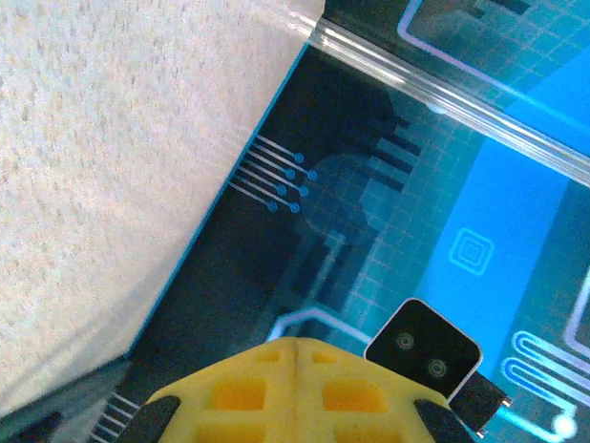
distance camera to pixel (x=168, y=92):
31 cm
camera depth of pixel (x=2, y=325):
26 cm
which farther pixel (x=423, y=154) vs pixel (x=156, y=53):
Pixel (x=423, y=154)
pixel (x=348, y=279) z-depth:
70 cm
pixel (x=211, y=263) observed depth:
69 cm
